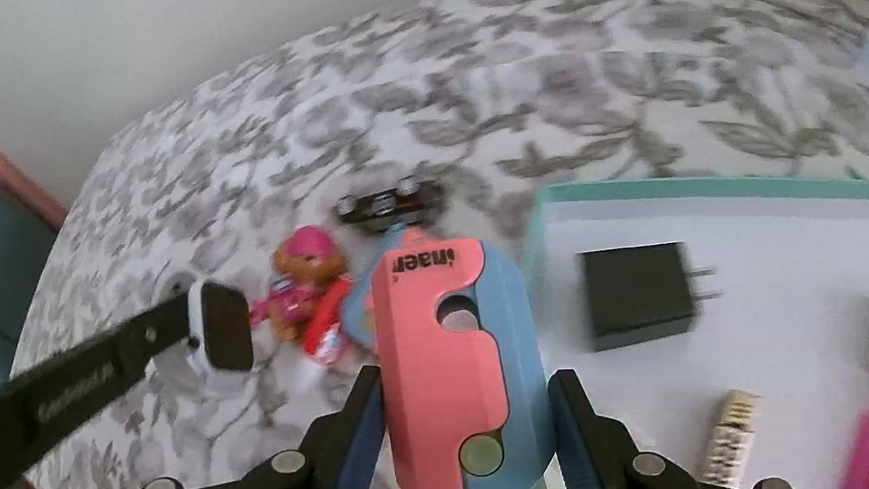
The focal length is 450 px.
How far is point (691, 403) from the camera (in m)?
0.179
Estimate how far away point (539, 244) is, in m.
0.224
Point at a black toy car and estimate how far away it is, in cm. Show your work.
Location: (390, 204)
Opposite edges: (336, 217), (444, 195)
Apparent size = sqrt((444 - 336)^2 + (217 - 195)^2) = 110 px
True size ≈ 7.1 cm
Distance = focal length * true size / apparent size = 450 * 7.1 / 110 = 29.0 cm
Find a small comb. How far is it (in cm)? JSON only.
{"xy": [731, 436], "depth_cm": 14.8}
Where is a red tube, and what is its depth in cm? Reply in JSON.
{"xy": [328, 334], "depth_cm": 24.6}
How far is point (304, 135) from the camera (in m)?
0.371
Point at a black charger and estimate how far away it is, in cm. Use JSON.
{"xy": [637, 305], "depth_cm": 18.3}
